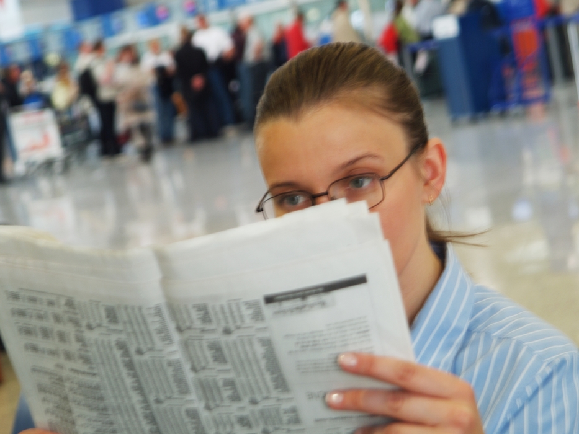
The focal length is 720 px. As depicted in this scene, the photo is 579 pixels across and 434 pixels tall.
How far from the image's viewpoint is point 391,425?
69 centimetres

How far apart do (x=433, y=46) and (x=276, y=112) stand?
8.47 metres

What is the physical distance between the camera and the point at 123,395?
84 cm

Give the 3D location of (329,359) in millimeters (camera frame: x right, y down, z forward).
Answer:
(38, 136, 689)

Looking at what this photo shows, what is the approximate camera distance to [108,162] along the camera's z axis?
11.6 m

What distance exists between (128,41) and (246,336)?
764 inches

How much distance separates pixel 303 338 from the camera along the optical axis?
691mm

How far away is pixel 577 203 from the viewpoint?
3747 millimetres

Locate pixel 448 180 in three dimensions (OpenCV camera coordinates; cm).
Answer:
(110, -26, 502)

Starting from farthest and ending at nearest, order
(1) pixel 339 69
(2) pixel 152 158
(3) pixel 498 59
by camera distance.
(2) pixel 152 158 > (3) pixel 498 59 > (1) pixel 339 69

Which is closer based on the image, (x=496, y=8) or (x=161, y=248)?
(x=161, y=248)

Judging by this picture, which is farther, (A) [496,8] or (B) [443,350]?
(A) [496,8]

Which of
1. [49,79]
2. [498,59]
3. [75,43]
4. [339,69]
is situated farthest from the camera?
[75,43]

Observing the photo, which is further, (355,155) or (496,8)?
(496,8)

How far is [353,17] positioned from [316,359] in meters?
15.4

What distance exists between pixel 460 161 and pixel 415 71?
586cm

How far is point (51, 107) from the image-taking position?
12733 millimetres

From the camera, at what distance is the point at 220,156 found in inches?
362

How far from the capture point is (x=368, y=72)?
1.09m

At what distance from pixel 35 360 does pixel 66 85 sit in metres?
11.9

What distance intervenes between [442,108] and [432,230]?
9.26 m

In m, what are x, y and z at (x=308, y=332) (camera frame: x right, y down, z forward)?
(0.02, 0.11, 0.69)

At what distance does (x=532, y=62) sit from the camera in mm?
7861
